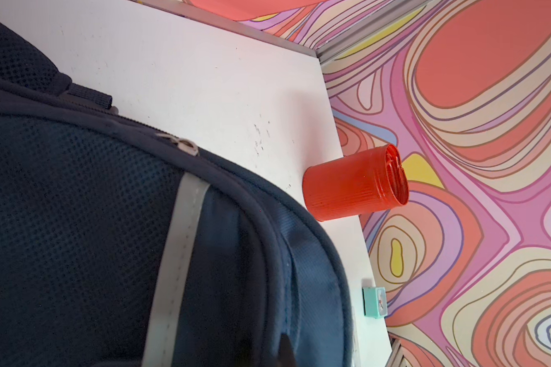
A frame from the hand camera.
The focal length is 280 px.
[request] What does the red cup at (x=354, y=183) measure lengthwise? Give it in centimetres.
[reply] Approx. 17.7 cm.
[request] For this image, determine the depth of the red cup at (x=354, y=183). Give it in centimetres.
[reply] Approx. 46.2 cm.
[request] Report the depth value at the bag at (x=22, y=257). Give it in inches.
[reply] Approx. 3.6 in.
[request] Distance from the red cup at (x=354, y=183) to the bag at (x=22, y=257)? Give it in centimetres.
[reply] Approx. 44.8 cm.
